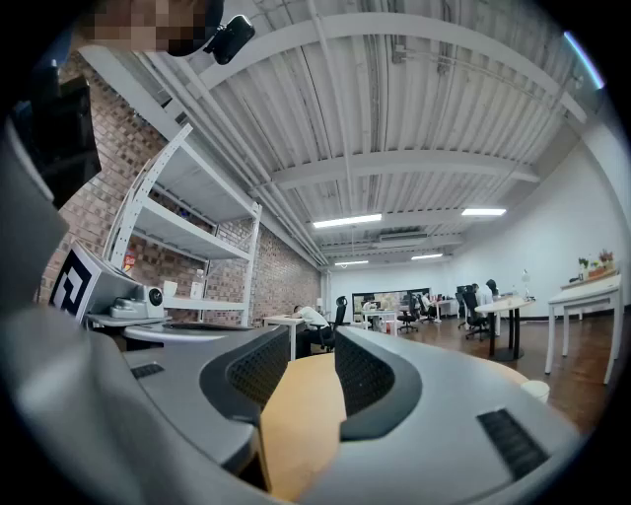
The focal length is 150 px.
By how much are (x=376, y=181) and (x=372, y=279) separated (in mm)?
3264

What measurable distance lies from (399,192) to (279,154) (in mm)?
2102

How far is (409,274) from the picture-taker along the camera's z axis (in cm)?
428.3

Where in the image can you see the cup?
(534, 390)

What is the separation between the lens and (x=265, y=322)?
84.17 inches

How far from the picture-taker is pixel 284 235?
312.6cm

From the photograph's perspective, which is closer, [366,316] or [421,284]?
[366,316]

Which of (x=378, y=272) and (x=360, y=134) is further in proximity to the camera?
(x=378, y=272)

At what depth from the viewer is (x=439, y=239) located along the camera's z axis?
12.287 ft

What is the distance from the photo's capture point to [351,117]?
126.6 cm

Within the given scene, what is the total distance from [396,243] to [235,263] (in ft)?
12.190

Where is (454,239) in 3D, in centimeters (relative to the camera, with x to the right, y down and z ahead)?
(420.3, -38.9, 354.7)

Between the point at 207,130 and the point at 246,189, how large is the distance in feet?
3.310

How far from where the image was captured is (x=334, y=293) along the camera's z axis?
4827 mm

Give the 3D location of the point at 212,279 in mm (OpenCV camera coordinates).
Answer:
(-1099, 295, 1384)

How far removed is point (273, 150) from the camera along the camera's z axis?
1663 millimetres

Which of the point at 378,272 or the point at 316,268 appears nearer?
the point at 378,272

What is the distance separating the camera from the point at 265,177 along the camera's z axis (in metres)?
1.645
